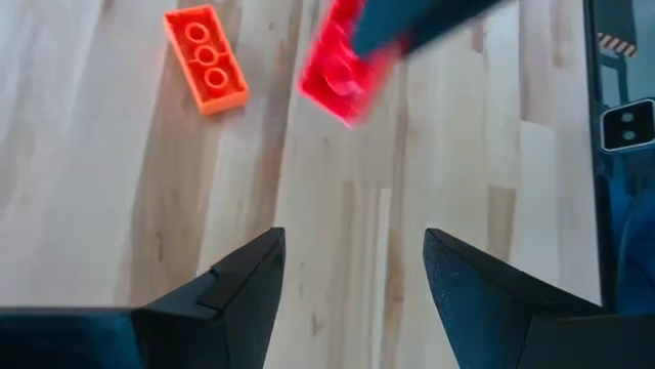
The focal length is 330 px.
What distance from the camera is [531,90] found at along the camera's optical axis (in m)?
0.328

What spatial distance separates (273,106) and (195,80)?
0.055 metres

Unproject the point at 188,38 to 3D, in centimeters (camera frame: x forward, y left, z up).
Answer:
(20.9, 8.9, 9.5)

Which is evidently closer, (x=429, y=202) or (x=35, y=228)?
(x=35, y=228)

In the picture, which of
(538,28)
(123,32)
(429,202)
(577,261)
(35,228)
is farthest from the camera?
(538,28)

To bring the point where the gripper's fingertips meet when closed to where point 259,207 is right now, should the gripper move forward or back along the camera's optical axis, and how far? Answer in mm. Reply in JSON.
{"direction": "forward", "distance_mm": 120}

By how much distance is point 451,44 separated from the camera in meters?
0.305

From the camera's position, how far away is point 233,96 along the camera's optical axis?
0.212 metres

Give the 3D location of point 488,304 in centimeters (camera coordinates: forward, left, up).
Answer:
(7.3, -3.5, -2.6)

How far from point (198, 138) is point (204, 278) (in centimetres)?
17.4

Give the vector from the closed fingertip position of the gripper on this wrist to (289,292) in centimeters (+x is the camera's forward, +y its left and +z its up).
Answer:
(11.8, 3.8, -5.3)

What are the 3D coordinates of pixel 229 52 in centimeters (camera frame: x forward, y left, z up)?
(21.6, 6.6, 8.8)

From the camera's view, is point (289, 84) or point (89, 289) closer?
point (89, 289)

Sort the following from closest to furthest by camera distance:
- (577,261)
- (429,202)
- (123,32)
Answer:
(123,32), (429,202), (577,261)

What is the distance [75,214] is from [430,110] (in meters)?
0.268

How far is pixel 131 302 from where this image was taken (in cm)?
19.9

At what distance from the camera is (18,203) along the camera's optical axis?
7.40 inches

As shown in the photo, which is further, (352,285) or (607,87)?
(607,87)

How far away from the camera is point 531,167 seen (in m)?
0.312

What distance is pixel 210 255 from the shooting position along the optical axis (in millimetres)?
216

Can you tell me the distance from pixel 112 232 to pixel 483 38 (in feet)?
1.149

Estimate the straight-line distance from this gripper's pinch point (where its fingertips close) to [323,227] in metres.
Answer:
0.133

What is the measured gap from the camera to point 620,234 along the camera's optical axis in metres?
0.330

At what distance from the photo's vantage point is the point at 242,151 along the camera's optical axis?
9.10 inches

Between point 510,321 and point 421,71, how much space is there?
0.261 meters

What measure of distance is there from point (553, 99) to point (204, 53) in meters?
0.333

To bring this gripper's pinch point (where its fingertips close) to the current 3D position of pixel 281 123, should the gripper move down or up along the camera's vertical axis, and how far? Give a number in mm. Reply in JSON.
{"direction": "up", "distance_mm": 66}
